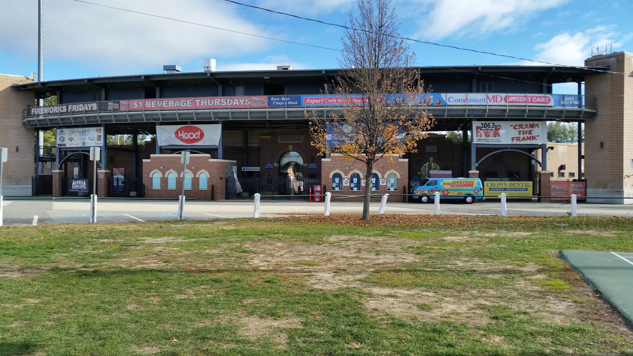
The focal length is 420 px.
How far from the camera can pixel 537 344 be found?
4.18 metres

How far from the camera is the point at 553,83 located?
3481 cm

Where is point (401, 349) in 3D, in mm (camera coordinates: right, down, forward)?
(827, 1671, 4066)

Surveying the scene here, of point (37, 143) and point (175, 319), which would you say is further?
point (37, 143)

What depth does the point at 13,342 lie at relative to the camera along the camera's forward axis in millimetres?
4129

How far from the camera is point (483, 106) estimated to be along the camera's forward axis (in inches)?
1213

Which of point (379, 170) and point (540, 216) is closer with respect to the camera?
point (540, 216)

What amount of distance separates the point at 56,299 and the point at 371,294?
4.32 m

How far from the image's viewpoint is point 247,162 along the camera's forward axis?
129 feet

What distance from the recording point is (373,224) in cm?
1470

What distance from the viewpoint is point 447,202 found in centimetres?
3044

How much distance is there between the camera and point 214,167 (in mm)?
33188

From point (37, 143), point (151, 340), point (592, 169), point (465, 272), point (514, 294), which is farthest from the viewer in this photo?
point (37, 143)

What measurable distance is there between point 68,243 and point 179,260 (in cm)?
384

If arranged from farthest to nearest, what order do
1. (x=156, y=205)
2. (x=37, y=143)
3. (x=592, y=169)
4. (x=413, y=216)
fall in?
(x=37, y=143) → (x=592, y=169) → (x=156, y=205) → (x=413, y=216)

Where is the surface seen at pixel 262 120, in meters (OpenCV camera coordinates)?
(-4.54, -4.87, 35.16)

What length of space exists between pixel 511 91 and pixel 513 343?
112 ft

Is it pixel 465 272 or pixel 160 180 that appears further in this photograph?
pixel 160 180

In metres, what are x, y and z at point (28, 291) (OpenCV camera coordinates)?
(-4.11, 1.62, 5.95)

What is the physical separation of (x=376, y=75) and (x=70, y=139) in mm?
32596

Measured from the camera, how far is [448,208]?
24.1 metres

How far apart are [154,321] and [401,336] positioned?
2.80 metres

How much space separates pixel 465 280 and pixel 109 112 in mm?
35235
